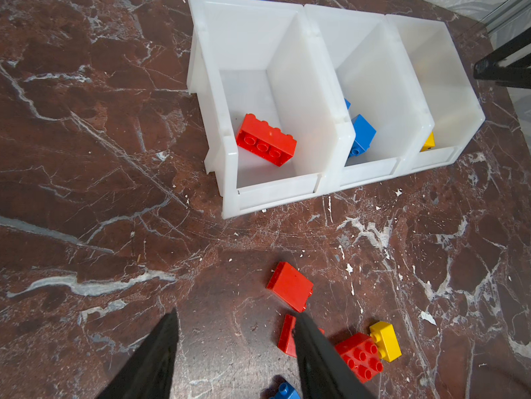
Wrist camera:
Of the gripper's left or right sides in the wrist camera view, which one lacks the six-stud yellow brick at 381,330?
left
If a tool sweeps the six-stud yellow brick at 381,330 leftward in the camera image, does the six-stud yellow brick at 381,330 get closer to the red lego at 262,139?
yes
